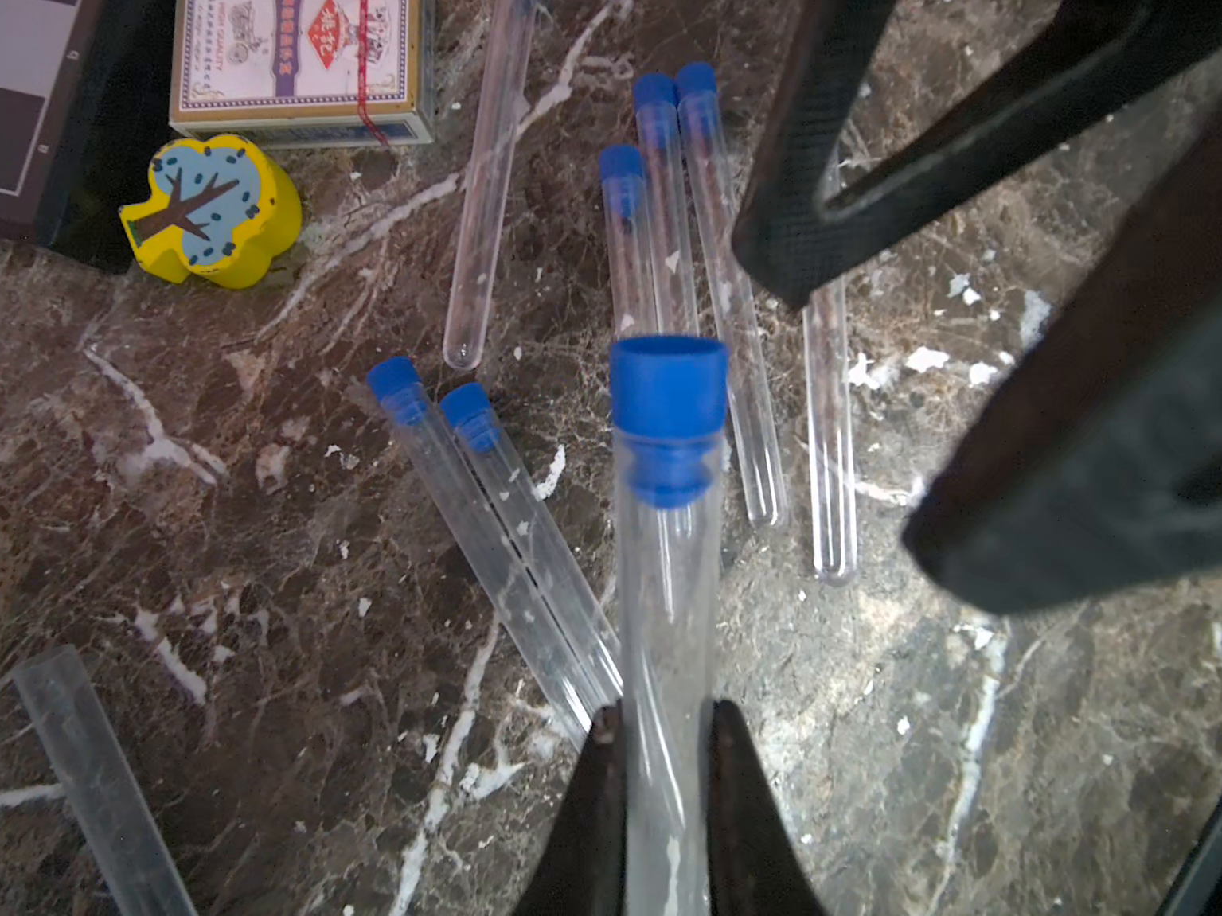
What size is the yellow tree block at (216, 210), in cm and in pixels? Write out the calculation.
Physical size ≈ 5.7 cm
Opposite edges: (173, 282), (256, 146)
Size in pixels = √((256 - 173)² + (282 - 146)²) = 159 px
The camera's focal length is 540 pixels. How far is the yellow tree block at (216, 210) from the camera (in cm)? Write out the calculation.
Depth = focal length × physical size / size in pixels = 540 × 5.7 / 159 = 19.4 cm
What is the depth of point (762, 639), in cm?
18.9
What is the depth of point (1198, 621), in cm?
18.8
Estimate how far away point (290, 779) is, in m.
0.185
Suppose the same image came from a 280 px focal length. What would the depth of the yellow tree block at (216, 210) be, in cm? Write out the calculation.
Depth = focal length × physical size / size in pixels = 280 × 5.7 / 159 = 10.0 cm
